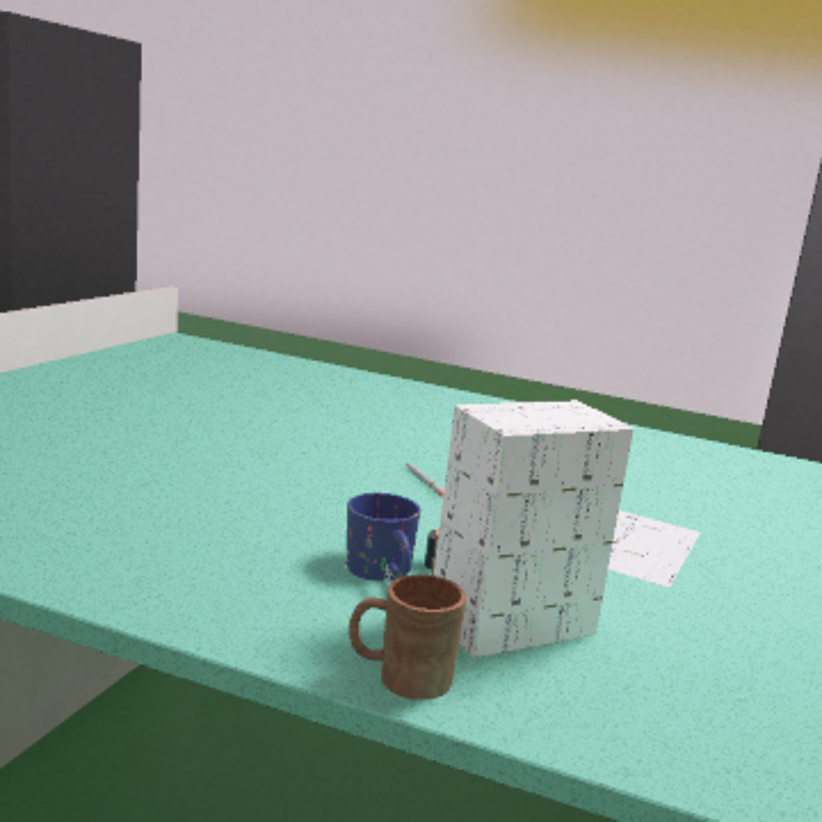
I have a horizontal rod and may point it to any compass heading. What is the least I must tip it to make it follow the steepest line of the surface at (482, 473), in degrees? approx. 90 degrees
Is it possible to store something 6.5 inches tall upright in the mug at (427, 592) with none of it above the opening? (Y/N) N
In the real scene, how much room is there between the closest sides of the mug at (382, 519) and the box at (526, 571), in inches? approx. 1.4 inches
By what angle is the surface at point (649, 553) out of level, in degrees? approx. 0 degrees
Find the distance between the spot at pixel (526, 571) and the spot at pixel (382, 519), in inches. approx. 10.0 inches
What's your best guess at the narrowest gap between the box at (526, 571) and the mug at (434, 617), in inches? approx. 1.4 inches
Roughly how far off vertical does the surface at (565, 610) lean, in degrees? approx. 0 degrees
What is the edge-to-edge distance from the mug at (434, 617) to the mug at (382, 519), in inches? approx. 4.7 inches
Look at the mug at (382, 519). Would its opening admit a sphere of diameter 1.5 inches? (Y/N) Y
